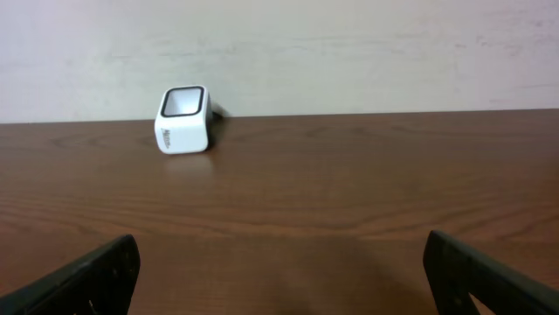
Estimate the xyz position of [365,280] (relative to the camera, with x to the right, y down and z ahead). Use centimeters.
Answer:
(8.5, 11.9, 27.0)

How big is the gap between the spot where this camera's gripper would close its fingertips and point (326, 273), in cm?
20.7

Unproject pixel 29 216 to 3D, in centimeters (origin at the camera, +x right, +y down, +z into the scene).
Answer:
(-33.7, 8.2, 38.1)

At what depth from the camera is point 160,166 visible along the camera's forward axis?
0.469m

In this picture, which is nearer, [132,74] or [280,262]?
[280,262]

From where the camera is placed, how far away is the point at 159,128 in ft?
1.540

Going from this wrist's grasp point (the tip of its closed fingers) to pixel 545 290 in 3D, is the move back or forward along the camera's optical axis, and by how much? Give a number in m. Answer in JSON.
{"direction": "back", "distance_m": 0.034}

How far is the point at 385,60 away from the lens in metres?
0.538

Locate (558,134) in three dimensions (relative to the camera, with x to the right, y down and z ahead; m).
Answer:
(0.480, -0.037, 0.479)

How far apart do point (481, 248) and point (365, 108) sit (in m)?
0.356

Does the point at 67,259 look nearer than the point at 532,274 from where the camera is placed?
No

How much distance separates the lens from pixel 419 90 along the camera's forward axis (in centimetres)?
56.0

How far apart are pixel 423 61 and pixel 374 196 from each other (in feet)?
1.044

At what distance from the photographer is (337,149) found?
0.484 meters

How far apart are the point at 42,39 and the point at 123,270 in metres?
0.714

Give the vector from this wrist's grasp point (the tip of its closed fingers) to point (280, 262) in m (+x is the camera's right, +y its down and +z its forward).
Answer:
(0.004, 0.074, 0.198)

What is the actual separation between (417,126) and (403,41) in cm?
15.9

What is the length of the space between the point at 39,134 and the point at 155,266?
1.762 feet

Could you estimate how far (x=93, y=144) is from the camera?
1.831ft

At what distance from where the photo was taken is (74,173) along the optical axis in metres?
0.468

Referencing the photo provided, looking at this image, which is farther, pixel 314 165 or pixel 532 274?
pixel 314 165

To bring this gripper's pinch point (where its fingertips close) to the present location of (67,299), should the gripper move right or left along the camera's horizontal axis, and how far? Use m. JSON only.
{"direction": "left", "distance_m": 0.048}

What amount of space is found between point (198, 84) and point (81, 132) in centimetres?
28.1

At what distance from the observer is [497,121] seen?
1.747 feet

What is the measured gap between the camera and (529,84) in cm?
53.7

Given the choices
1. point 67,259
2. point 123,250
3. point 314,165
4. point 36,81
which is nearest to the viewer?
point 123,250

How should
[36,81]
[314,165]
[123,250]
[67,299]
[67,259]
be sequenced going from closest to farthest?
[67,299], [123,250], [67,259], [314,165], [36,81]
